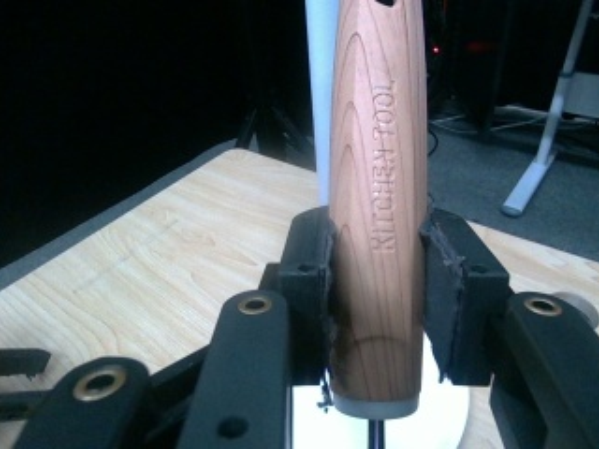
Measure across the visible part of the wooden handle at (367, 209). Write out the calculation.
Real span ≈ 2.3 cm
Edge pixels: (330, 209), (425, 209)
Apparent span = 425 - 330 = 95 px
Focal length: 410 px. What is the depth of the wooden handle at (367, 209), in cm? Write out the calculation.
Depth = focal length * real span / apparent span = 410 * 2.3 / 95 = 9.9 cm
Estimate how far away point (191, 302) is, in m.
0.44
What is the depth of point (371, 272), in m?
0.09
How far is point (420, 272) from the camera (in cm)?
9.6
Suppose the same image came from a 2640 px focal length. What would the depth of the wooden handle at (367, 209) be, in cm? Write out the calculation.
Depth = focal length * real span / apparent span = 2640 * 2.3 / 95 = 63.9 cm
